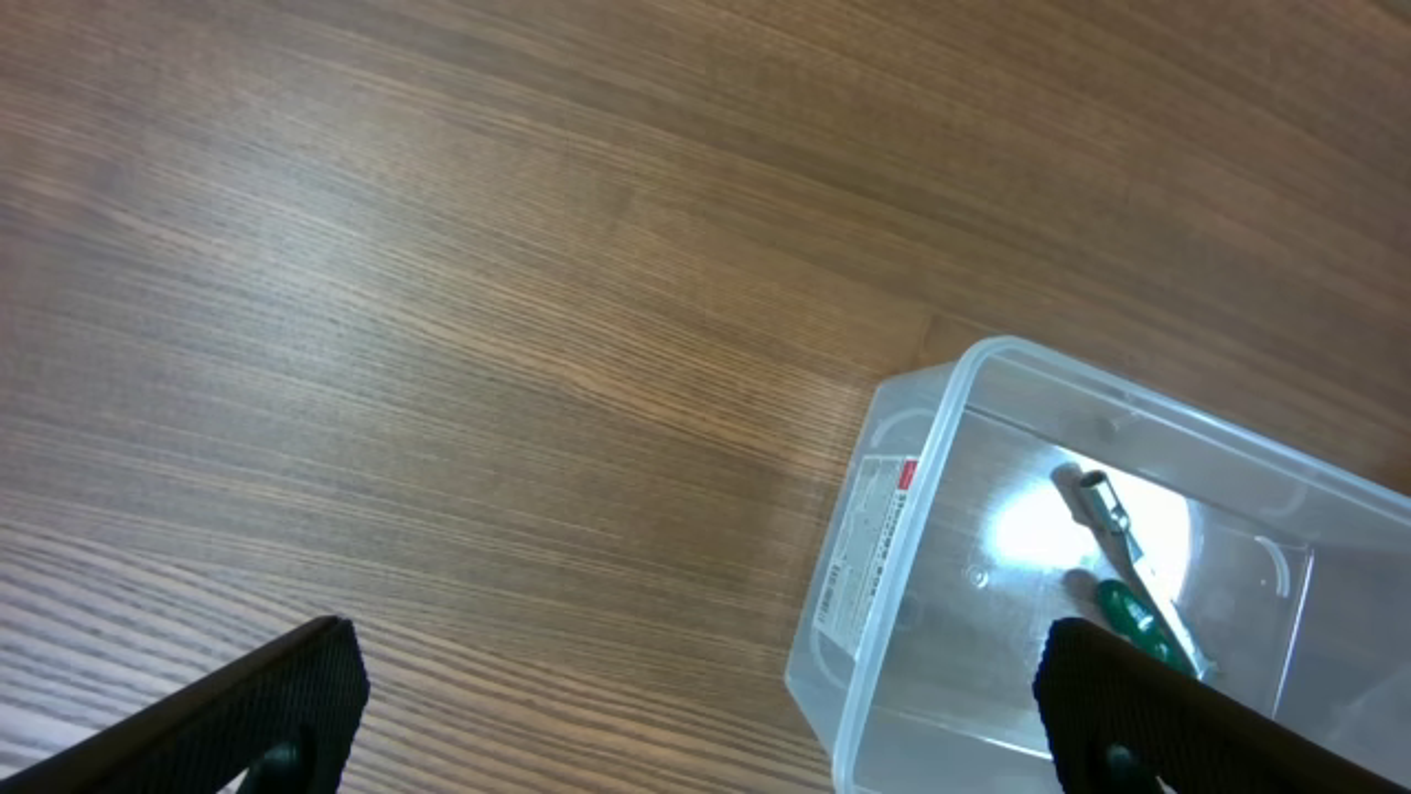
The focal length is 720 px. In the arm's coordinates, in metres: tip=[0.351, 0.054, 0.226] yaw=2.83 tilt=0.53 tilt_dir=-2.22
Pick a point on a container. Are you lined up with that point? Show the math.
Container: at (962, 559)
Where the gripper would land: (604, 492)
Offset right in the image ≈ 0.183 m
Offset up in the image ≈ -0.036 m
Image right, in the arm's axes = (cos(yaw), sin(yaw)) = (cos(2.83), sin(2.83)) = (-0.952, 0.307)
Image up, in the arm's axes = (-sin(yaw), cos(yaw)) = (-0.307, -0.952)
Move = offset right × image right + offset up × image up = 0.183 × (-0.952, 0.307) + (-0.036) × (-0.307, -0.952) = (-0.163, 0.090) m
Goal = tip + move = (0.351, 0.054) + (-0.163, 0.090) = (0.188, 0.144) m
Length of the move = √((-0.163)² + 0.090²) = 0.186 m
Lined up (within 0.02 m)? 0.186 ≥ 0.02, so no
